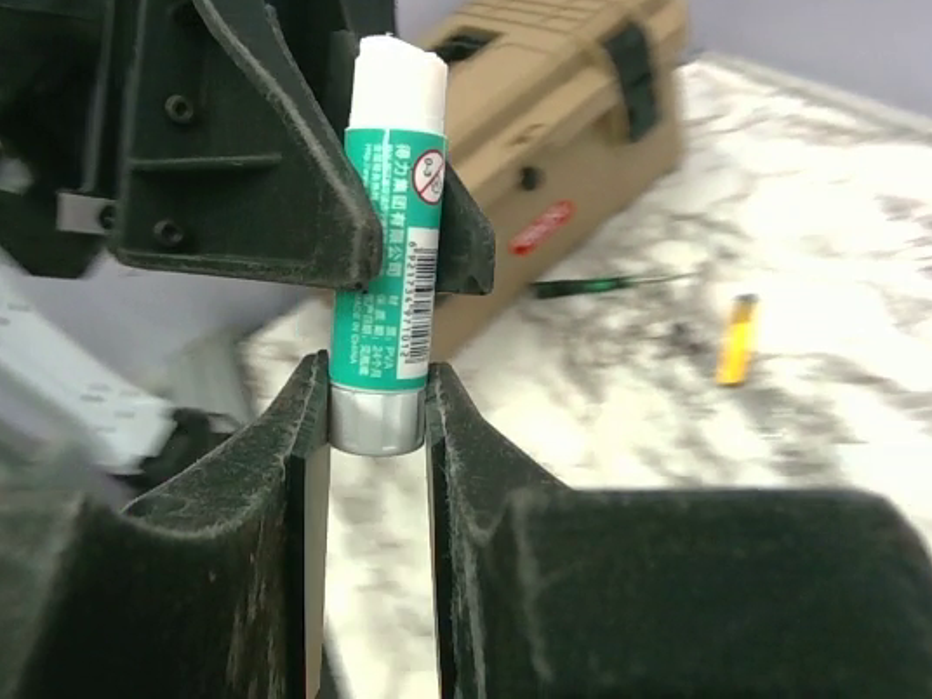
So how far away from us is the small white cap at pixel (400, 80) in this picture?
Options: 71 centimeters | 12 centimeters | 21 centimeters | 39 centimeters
12 centimeters
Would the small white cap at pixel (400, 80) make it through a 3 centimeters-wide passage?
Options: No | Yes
Yes
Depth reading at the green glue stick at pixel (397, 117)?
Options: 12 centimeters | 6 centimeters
12 centimeters
